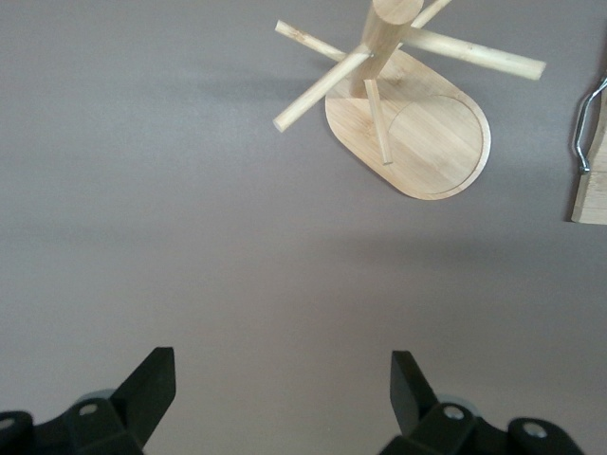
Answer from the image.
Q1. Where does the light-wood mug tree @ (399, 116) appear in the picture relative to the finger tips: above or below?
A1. The light-wood mug tree @ (399, 116) appears above the finger tips in the picture.

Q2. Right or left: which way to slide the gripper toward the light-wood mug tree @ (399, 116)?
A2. Looks like right.

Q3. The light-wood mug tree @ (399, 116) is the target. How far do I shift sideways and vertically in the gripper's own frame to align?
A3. It's 12.5cm to the right and 17.9cm up.

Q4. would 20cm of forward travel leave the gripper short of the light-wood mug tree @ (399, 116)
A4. yes

